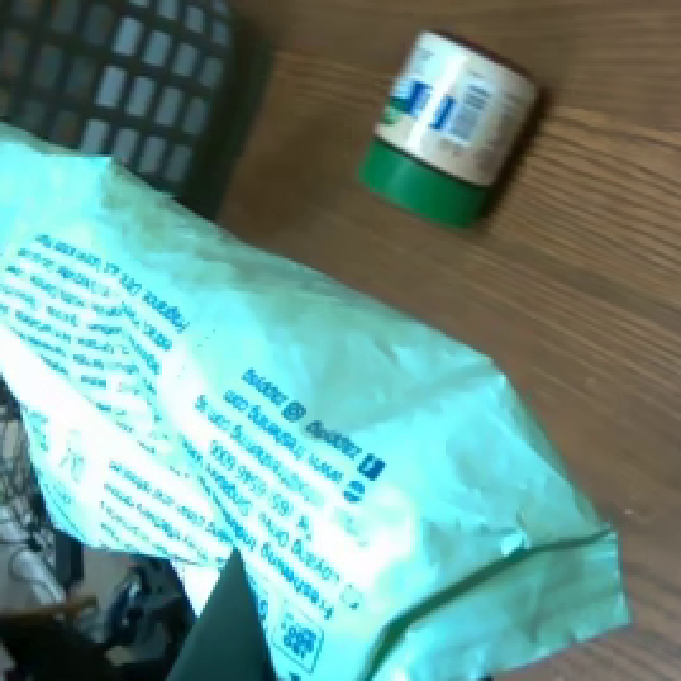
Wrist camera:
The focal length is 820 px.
Switching sharp focus from the teal packet at pixel (259, 418) to the green-lidded grocery jar, should the focus distance move farther or nearer? Farther
In standard pixel coordinates, does the green-lidded grocery jar have a smaller x-coordinate than the teal packet at pixel (259, 418)? No
Moving sideways at a steady speed, the green-lidded grocery jar would exit the picture slowest by heading which way, right or left? Left
Which fits the blank to make this false, farther from or closer to: 'the teal packet at pixel (259, 418) is ___ the camera than the green-lidded grocery jar'? Farther from
